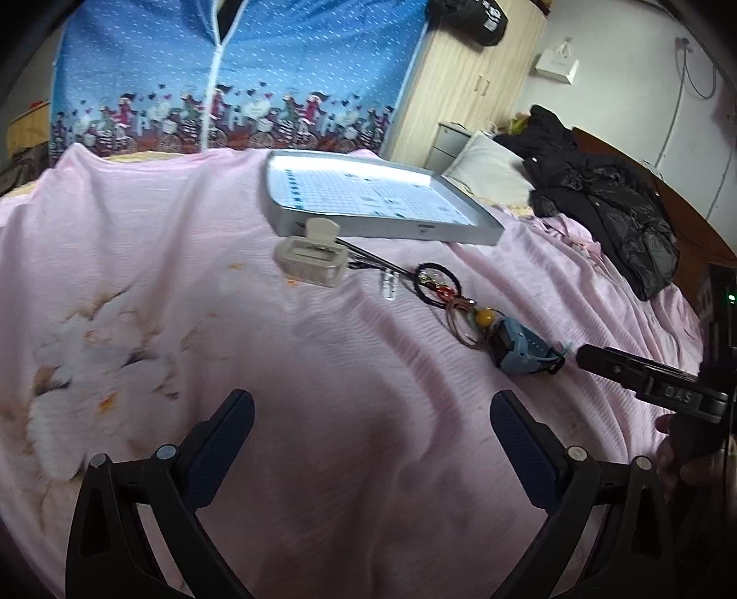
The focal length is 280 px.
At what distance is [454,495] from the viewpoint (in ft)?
0.420

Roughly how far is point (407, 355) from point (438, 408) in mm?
49

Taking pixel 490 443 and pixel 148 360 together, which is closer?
pixel 148 360

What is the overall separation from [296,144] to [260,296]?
985 mm

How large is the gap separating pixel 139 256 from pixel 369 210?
0.984 feet

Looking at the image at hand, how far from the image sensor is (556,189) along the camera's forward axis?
70.8cm

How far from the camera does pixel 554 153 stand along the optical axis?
27.62 inches

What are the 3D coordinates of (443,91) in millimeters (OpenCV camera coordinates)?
(347, -1042, 1014)

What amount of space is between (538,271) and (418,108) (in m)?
1.101

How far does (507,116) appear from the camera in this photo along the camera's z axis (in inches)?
47.04

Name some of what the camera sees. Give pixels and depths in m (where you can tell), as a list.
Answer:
- white pillow (488, 173): 0.817 m
- tray (391, 225): 0.325 m
- wooden cabinet (465, 88): 1.019 m
- watch (523, 352): 0.219 m
- blue fabric wardrobe (230, 73)

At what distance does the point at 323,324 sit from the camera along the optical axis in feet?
0.692

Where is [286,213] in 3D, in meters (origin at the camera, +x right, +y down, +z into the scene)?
(-0.087, -0.101, 0.274)

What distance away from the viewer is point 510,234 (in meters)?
0.485

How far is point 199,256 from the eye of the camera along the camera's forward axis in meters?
0.227

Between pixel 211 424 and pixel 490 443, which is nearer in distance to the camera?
pixel 211 424

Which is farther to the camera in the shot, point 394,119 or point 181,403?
point 394,119

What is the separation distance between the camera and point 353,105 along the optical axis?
0.902 meters
